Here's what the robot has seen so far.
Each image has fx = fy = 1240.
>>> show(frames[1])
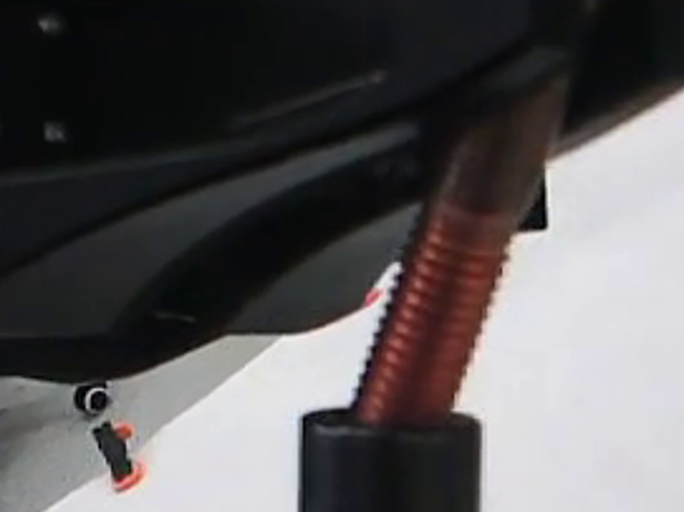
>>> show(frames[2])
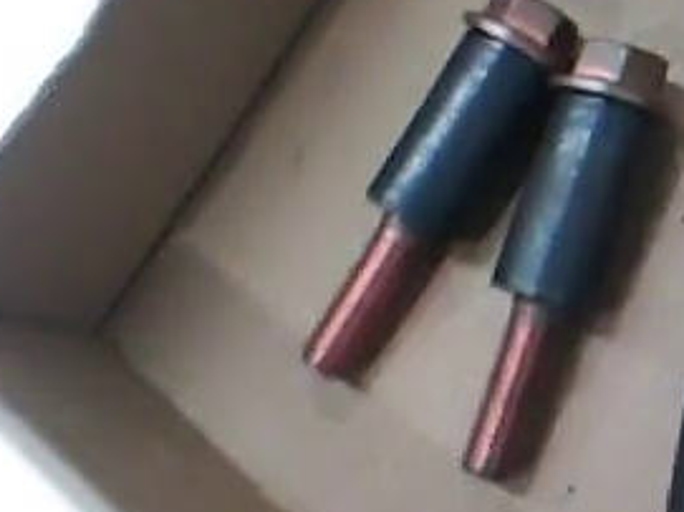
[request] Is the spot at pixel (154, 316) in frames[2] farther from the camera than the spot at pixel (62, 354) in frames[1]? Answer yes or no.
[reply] yes
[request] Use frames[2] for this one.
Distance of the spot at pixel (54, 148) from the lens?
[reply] 0.216 meters
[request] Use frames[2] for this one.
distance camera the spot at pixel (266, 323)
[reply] 0.243 meters
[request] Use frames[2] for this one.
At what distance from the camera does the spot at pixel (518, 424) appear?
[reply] 0.211 meters
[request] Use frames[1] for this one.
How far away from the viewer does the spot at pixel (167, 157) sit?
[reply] 0.113 meters
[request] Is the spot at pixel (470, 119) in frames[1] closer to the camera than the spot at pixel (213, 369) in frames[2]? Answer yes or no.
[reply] yes
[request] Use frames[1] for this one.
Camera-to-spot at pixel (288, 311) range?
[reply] 0.161 meters
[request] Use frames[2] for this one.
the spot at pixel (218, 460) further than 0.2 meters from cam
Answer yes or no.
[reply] yes
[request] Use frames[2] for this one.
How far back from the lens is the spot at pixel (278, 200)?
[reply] 0.246 meters
